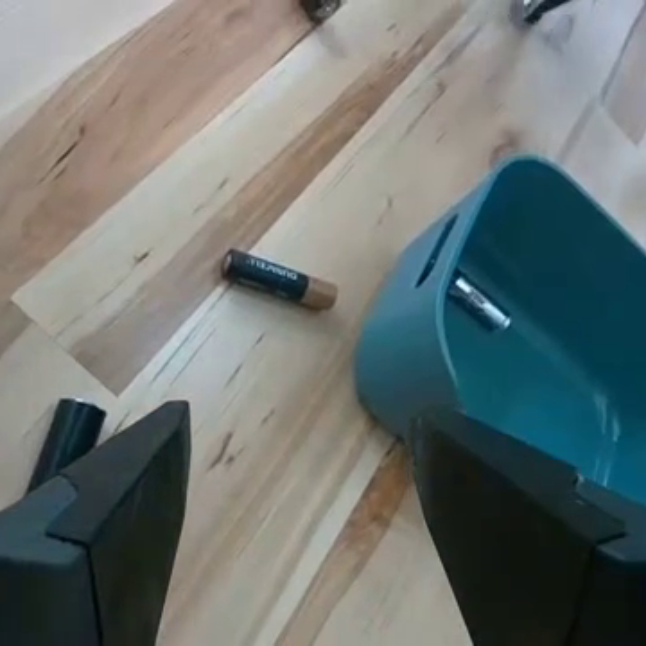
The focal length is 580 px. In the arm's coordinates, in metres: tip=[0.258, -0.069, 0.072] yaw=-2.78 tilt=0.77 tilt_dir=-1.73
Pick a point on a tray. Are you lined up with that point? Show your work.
Tray: pixel (575, 366)
Going straight down, the gripper lands at: (170, 464)
Error right in the picture ≈ 0.189 m
Error up in the picture ≈ 0.048 m
Picture right, in the arm's axes = (cos(yaw), sin(yaw)) = (cos(-2.78), sin(-2.78)) = (-0.935, -0.354)
Picture up, in the arm's axes = (-sin(yaw), cos(yaw)) = (0.354, -0.935)
Move = error right * picture right + error up * picture up = 0.189 * (-0.935, -0.354) + 0.048 * (0.354, -0.935) = (-0.160, -0.112) m
New position = tip + move = (0.258, -0.069) + (-0.160, -0.112) = (0.098, -0.181) m
Distance to move = sqrt((-0.160)^2 + (-0.112)^2) = 0.195 m
Lined up (within 0.02 m)? 0.195 >= 0.02, so no
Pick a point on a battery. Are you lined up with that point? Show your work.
Battery: pixel (279, 279)
Going straight down, the gripper lands at: (170, 464)
Error right in the picture ≈ 0.035 m
Error up in the picture ≈ 0.065 m
Picture right, in the arm's axes = (cos(yaw), sin(yaw)) = (cos(-2.78), sin(-2.78)) = (-0.935, -0.354)
Picture up, in the arm's axes = (-sin(yaw), cos(yaw)) = (0.354, -0.935)
Move = error right * picture right + error up * picture up = 0.035 * (-0.935, -0.354) + 0.065 * (0.354, -0.935) = (-0.010, -0.073) m
New position = tip + move = (0.258, -0.069) + (-0.010, -0.073) = (0.248, -0.142) m
Distance to move = sqrt((-0.010)^2 + (-0.073)^2) = 0.074 m
Lined up (within 0.02 m)? 0.074 >= 0.02, so no
